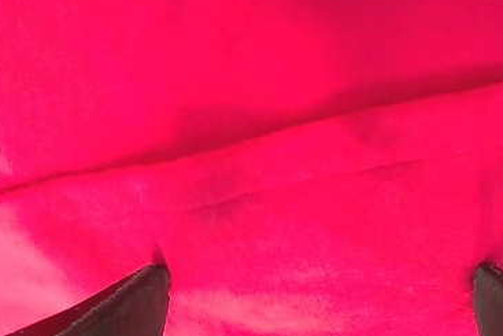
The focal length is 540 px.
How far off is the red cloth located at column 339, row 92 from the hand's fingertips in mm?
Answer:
53 mm
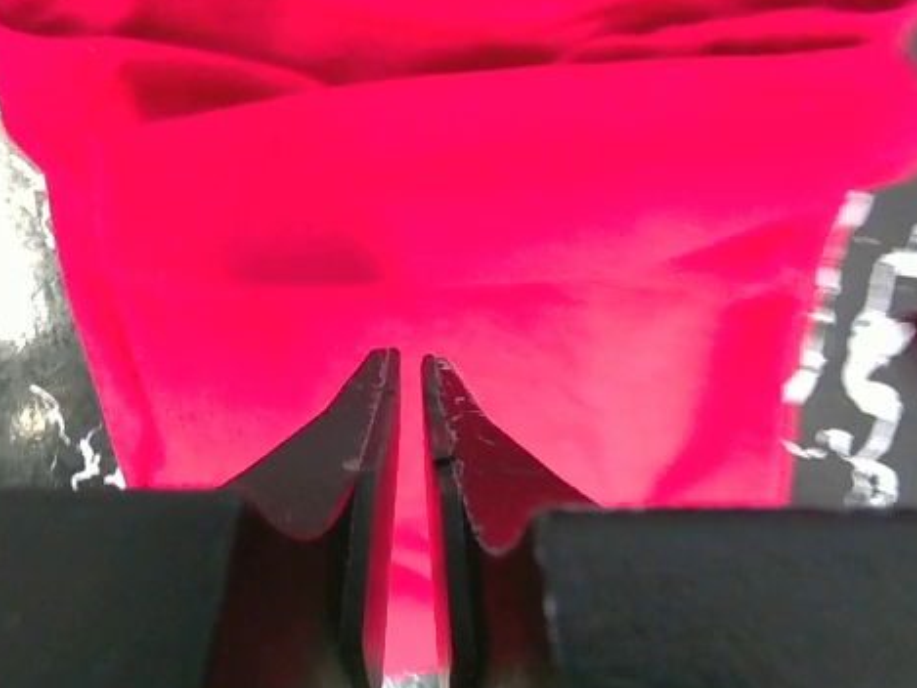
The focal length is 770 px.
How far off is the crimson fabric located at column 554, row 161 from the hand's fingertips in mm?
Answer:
65 mm
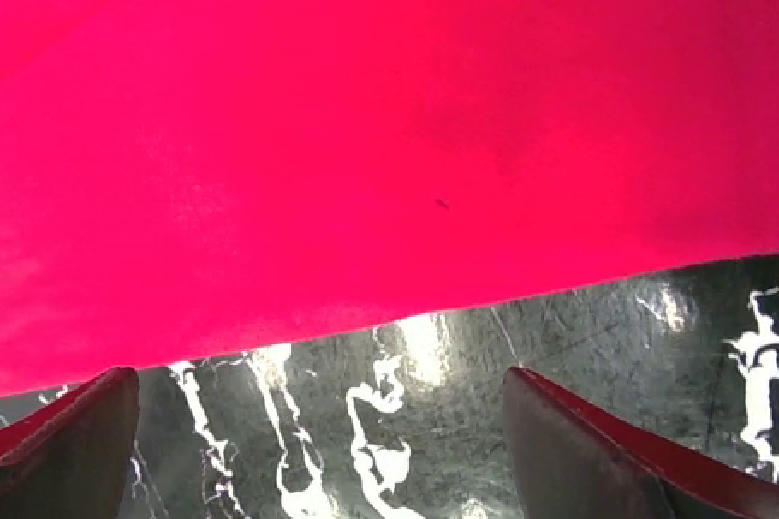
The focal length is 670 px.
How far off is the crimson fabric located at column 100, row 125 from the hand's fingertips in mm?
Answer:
124 mm
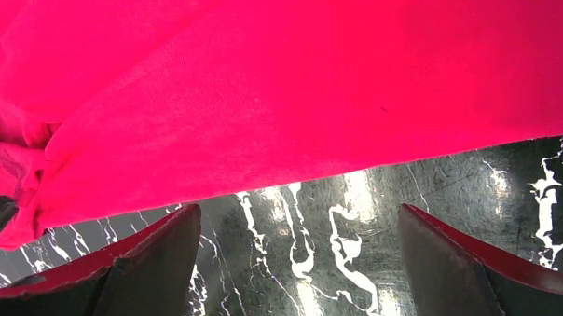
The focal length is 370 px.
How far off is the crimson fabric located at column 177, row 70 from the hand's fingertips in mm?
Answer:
152 mm
